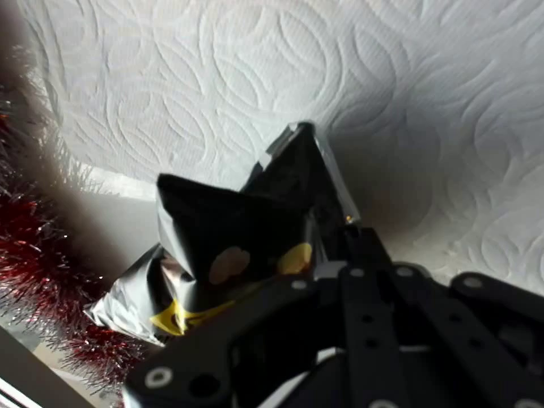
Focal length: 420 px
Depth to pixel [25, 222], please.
Around 28.6 cm.
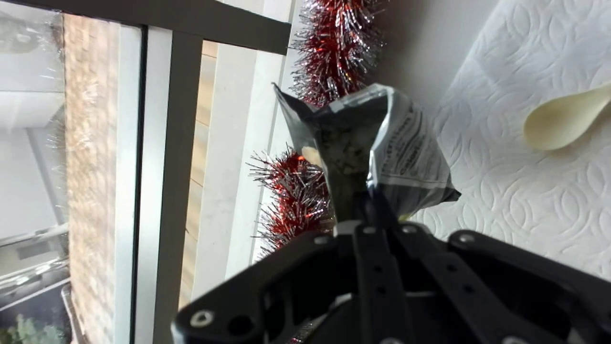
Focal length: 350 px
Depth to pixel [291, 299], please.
Around 10.9 cm.
